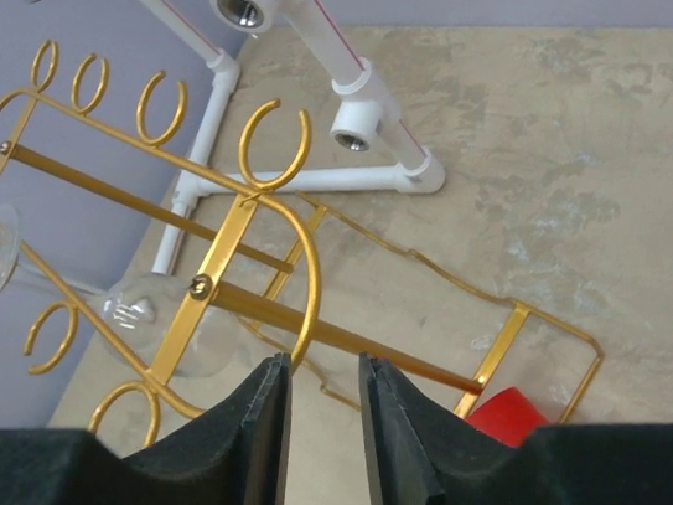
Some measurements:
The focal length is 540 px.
the gold rack near (257, 308) L/R of the jaws:
Left.
end effector approach distance the gold rack near (257, 308):
4.5 centimetres.
